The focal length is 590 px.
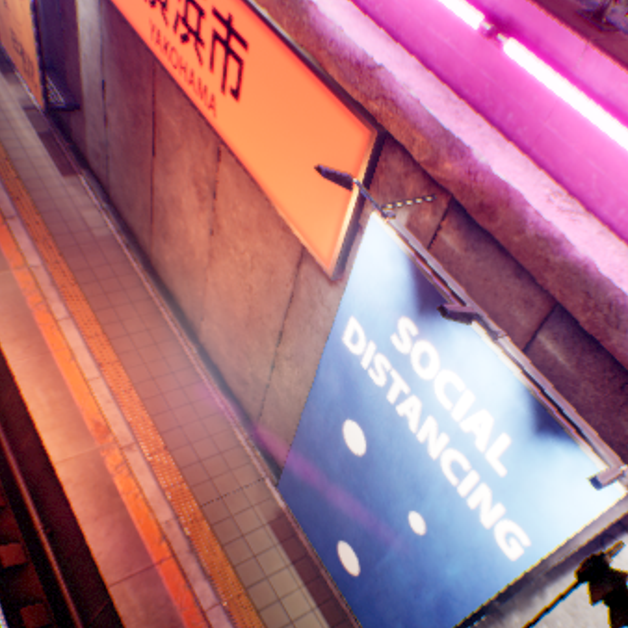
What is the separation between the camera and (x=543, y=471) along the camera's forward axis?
3.67 m

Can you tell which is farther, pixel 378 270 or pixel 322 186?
pixel 322 186

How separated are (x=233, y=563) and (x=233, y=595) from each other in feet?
1.45

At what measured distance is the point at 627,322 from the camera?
347cm

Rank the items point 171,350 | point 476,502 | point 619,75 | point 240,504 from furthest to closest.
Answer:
1. point 171,350
2. point 240,504
3. point 476,502
4. point 619,75

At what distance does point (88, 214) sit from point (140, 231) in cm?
158

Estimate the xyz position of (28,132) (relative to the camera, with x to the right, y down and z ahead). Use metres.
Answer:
(-6.03, -3.76, 13.85)

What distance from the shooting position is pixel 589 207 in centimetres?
411

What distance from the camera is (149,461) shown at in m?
8.88

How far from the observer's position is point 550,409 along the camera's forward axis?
3.51 m

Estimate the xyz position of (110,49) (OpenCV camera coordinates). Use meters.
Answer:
(-3.15, -4.08, 10.25)

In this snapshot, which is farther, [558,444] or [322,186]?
[322,186]

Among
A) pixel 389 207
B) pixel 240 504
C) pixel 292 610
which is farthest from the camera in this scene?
pixel 240 504

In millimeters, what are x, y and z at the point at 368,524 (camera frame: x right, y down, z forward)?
(560, 2138, 5751)

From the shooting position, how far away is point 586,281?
3.66 meters

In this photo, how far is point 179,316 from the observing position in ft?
35.5

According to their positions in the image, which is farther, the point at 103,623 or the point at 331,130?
the point at 103,623

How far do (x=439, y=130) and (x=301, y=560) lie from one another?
6.27 m

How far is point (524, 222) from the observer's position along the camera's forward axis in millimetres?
3964

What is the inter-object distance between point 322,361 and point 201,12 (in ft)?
13.8

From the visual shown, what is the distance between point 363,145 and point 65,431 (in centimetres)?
637

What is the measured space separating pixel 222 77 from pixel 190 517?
5.71m

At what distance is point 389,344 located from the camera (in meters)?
4.76
